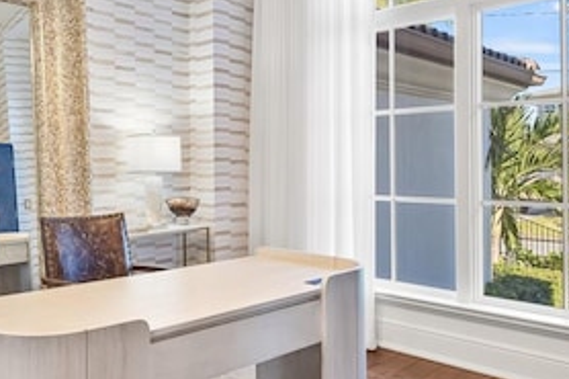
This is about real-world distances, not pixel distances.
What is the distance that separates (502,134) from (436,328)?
3.95 feet

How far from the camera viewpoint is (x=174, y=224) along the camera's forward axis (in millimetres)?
3779

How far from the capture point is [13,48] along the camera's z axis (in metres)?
2.84

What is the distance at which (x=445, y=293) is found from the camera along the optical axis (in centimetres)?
382

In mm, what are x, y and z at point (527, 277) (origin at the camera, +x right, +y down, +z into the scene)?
(1293, 483, 3659)

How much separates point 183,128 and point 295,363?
6.64 feet

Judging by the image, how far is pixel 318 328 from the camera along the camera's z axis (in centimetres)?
212

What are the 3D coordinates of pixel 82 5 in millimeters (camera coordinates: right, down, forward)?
(-1196, -1106, 3121)

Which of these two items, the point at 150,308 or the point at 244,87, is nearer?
the point at 150,308

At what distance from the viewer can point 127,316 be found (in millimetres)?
1612

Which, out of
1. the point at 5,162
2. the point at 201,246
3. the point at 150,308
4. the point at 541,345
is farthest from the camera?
the point at 201,246

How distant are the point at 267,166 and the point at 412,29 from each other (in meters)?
1.30

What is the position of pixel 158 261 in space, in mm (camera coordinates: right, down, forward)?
(-895, 503, 3875)

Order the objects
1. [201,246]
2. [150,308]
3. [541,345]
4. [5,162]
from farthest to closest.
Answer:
[201,246] > [541,345] > [5,162] > [150,308]

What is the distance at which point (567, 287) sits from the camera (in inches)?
140

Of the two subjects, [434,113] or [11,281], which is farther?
[434,113]

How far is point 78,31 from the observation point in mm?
3117

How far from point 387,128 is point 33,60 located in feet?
7.65

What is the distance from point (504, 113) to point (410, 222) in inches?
33.3

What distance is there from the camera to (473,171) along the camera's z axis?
3.68 m

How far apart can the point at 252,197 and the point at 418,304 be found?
4.23ft

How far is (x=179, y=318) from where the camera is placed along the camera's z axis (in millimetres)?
1633
